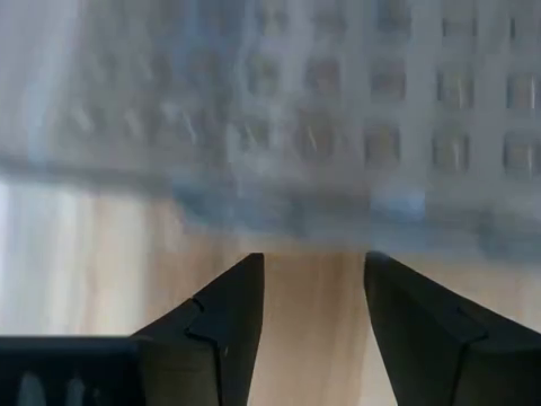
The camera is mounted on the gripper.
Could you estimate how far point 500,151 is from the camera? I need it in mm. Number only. 105
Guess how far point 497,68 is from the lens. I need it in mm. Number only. 105
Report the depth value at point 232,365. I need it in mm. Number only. 69
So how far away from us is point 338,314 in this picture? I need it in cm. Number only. 11.2
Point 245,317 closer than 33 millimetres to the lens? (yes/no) No
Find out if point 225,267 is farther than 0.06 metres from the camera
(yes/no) Yes
